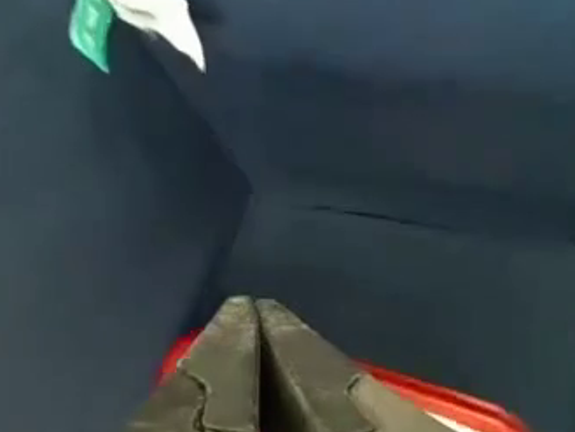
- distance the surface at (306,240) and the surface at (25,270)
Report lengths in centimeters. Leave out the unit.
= 16
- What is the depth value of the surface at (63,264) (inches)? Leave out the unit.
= 8
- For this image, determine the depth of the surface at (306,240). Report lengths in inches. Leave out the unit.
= 12
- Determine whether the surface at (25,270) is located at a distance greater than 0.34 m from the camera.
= No
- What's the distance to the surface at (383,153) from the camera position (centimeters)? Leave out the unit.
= 25
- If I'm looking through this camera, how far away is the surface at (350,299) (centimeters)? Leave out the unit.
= 31
